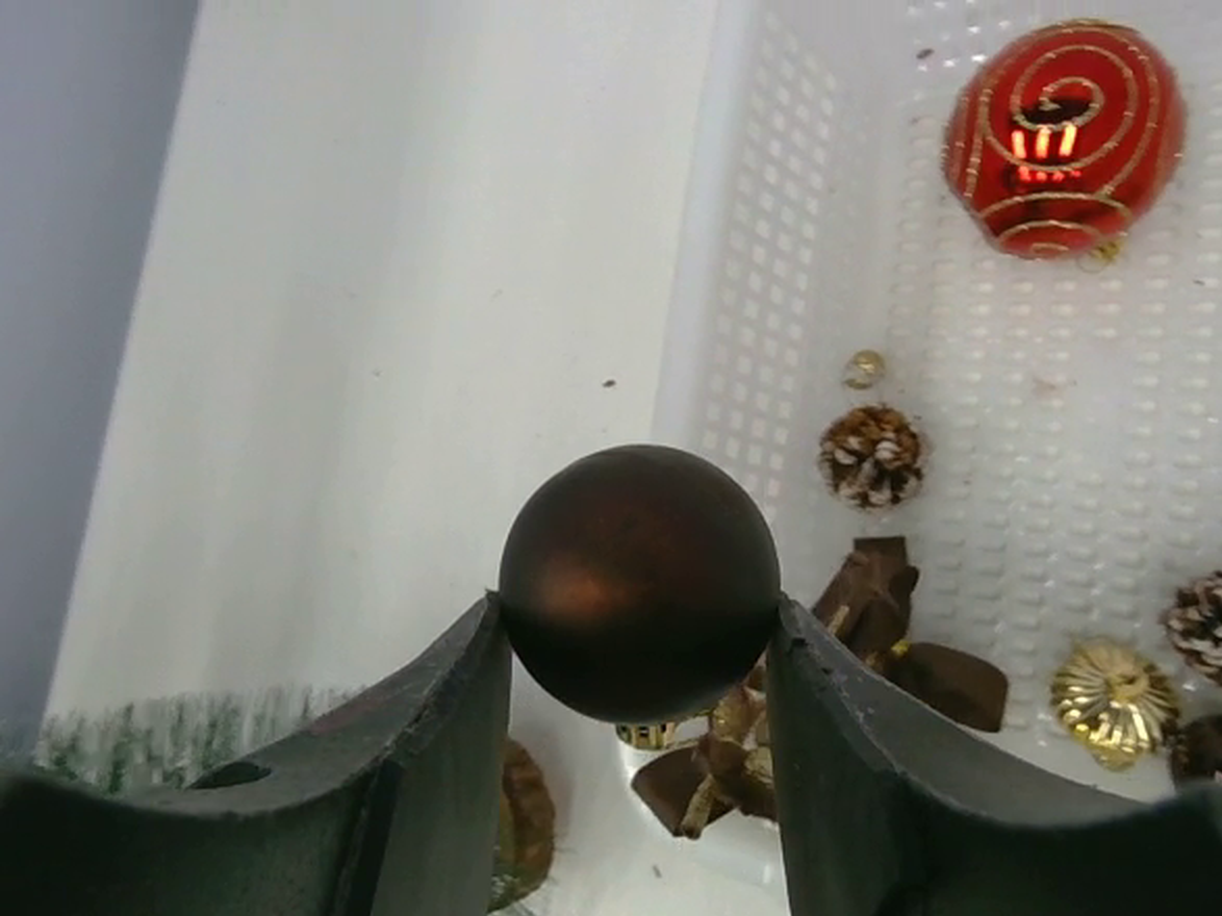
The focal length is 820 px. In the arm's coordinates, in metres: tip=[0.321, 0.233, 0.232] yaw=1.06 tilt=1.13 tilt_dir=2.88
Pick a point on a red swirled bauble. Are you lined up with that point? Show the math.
Red swirled bauble: at (1062, 136)
Going straight down, the gripper lands at: (645, 617)
Error right in the picture ≈ 0.077 m
Error up in the picture ≈ 0.160 m
Picture right, in the arm's axes = (cos(yaw), sin(yaw)) = (cos(1.06), sin(1.06)) = (0.489, 0.872)
Picture up, in the arm's axes = (-sin(yaw), cos(yaw)) = (-0.872, 0.489)
Move = error right × picture right + error up × picture up = 0.077 × (0.489, 0.872) + 0.160 × (-0.872, 0.489) = (-0.102, 0.145) m
Target = tip + move = (0.321, 0.233) + (-0.102, 0.145) = (0.219, 0.378) m
Length of the move = √((-0.102)² + 0.145²) = 0.177 m
Lined up (within 0.02 m)? 0.177 ≥ 0.02, so no
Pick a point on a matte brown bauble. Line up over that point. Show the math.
Matte brown bauble: at (638, 579)
Going straight down, the gripper lands at: (645, 617)
Error right in the picture ≈ 0.013 m
Error up in the picture ≈ 0.004 m
Picture right, in the arm's axes = (cos(yaw), sin(yaw)) = (cos(1.06), sin(1.06)) = (0.489, 0.872)
Picture up, in the arm's axes = (-sin(yaw), cos(yaw)) = (-0.872, 0.489)
Move = error right × picture right + error up × picture up = 0.013 × (0.489, 0.872) + 0.004 × (-0.872, 0.489) = (0.003, 0.013) m
Target = tip + move = (0.321, 0.233) + (0.003, 0.013) = (0.324, 0.246) m
Length of the move = √(0.003² + 0.013²) = 0.013 m
Already lined up (within 0.02 m)? 0.013 < 0.02, so yes
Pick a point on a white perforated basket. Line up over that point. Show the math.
White perforated basket: at (773, 311)
Going straight down, the gripper lands at: (645, 617)
Error right in the picture ≈ -0.027 m, after correcting for the viewing angle (in raw pixels, the point is right of the landing spot)
Error up in the picture ≈ 0.126 m
Picture right, in the arm's axes = (cos(yaw), sin(yaw)) = (cos(1.06), sin(1.06)) = (0.489, 0.872)
Picture up, in the arm's axes = (-sin(yaw), cos(yaw)) = (-0.872, 0.489)
Move = error right × picture right + error up × picture up = -0.027 × (0.489, 0.872) + 0.126 × (-0.872, 0.489) = (-0.123, 0.038) m
Target = tip + move = (0.321, 0.233) + (-0.123, 0.038) = (0.198, 0.271) m
Length of the move = √((-0.123)² + 0.038²) = 0.129 m
Already lined up (within 0.02 m)? 0.129 ≥ 0.02, so no
